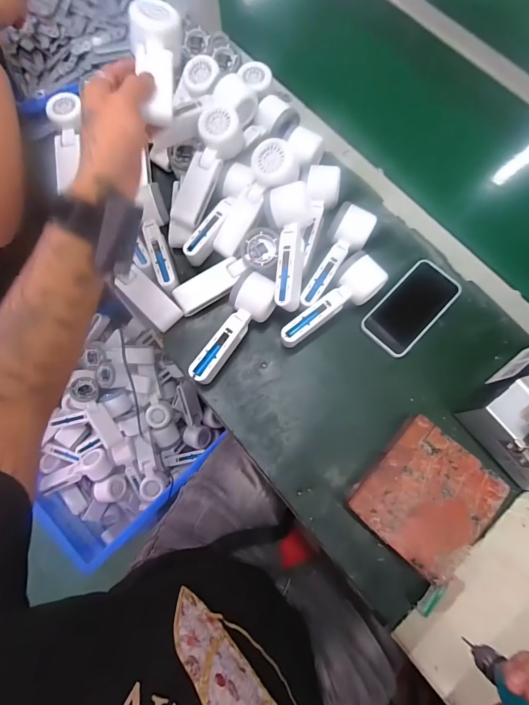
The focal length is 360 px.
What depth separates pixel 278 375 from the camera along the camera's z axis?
491mm

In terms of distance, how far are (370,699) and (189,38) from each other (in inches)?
41.32

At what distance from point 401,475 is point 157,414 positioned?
0.558 metres

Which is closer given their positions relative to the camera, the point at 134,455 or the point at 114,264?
the point at 114,264

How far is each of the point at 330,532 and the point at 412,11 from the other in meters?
0.929

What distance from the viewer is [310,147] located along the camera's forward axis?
1.700 feet

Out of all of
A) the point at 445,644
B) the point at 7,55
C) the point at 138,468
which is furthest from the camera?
the point at 138,468

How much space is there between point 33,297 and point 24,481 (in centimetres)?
15.7

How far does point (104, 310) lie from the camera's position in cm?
83.4

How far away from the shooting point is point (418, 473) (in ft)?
1.375

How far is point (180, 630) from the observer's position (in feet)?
0.904

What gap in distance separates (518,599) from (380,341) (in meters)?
0.340

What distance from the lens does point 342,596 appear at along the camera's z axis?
0.570m

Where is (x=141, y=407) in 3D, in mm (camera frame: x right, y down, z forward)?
(-279, 124, 813)

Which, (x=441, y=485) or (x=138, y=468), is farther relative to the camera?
(x=138, y=468)

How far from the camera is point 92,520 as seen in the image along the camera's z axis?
80.9 centimetres

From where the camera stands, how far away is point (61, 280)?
0.331 m

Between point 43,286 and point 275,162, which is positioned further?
point 275,162

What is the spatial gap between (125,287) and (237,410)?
225 mm

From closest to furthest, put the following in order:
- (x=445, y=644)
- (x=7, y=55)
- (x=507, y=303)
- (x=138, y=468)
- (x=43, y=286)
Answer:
(x=43, y=286), (x=445, y=644), (x=507, y=303), (x=7, y=55), (x=138, y=468)

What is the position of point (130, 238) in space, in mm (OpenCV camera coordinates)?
(-127, -109, 341)

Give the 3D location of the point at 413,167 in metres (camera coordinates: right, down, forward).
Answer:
(0.343, -0.428, 0.827)

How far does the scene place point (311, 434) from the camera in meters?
0.472
